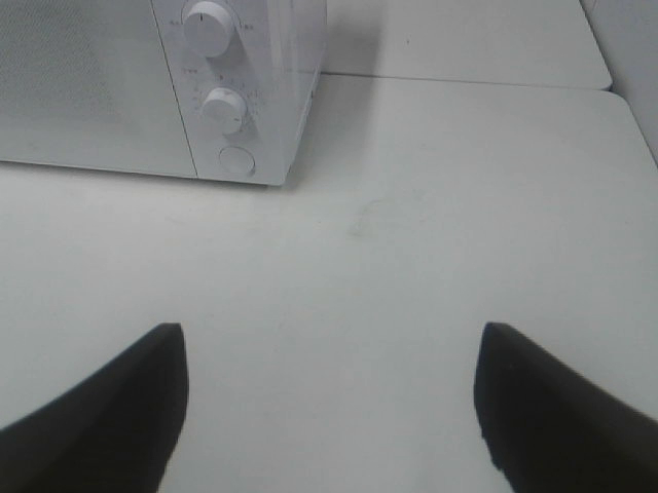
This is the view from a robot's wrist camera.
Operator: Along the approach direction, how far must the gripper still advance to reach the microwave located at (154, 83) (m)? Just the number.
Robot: 0.378
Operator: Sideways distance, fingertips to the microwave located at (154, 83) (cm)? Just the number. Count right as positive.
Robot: -14.8
